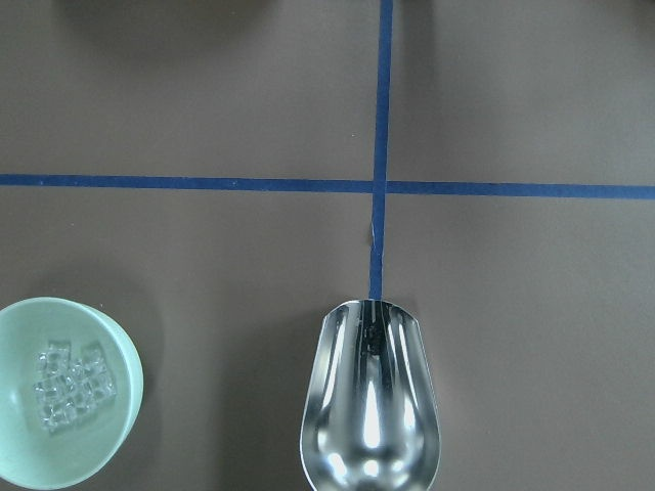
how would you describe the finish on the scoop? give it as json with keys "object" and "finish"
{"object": "scoop", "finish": "smooth and shiny with bright reflections"}
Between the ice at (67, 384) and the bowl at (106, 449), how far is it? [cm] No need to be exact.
approximately 7 centimeters
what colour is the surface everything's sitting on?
it's a dull greyish brown.
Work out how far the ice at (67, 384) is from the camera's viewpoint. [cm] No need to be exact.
approximately 39 centimeters
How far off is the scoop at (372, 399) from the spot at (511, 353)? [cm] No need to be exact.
approximately 11 centimeters
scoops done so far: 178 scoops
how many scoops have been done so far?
178 scoops
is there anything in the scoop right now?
no, it's empty
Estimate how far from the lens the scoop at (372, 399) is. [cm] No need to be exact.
approximately 34 centimeters
